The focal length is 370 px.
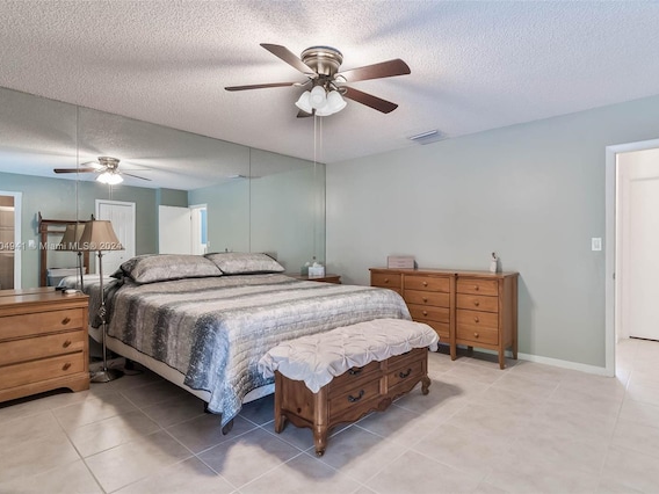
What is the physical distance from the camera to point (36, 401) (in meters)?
2.78

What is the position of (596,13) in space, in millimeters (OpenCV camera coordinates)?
(1460, -1275, 1940)

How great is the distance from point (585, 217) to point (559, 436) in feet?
6.88

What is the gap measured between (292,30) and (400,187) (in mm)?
2849

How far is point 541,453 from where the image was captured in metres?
1.99

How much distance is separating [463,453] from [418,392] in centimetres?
86

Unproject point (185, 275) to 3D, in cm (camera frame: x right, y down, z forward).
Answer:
(-140, 28, 362)

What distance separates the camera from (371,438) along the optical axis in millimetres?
2192

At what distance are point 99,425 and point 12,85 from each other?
2.68 metres

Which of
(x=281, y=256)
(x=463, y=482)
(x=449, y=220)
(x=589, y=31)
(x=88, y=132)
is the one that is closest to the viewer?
(x=463, y=482)

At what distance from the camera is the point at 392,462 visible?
195 cm

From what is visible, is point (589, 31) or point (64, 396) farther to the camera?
point (64, 396)

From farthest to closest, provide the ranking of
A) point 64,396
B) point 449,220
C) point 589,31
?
1. point 449,220
2. point 64,396
3. point 589,31

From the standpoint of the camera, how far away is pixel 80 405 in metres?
2.71

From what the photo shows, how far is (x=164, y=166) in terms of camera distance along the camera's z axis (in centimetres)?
402

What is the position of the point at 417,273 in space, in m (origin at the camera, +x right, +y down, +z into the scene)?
(0.98, 0.29, 4.04)

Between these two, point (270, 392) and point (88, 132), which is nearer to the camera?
point (270, 392)

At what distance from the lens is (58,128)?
334cm

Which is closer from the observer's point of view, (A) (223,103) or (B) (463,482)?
(B) (463,482)

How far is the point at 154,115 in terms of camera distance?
362 centimetres

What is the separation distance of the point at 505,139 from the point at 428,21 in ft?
7.20

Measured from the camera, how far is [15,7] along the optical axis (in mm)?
2012

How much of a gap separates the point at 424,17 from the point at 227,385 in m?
2.35
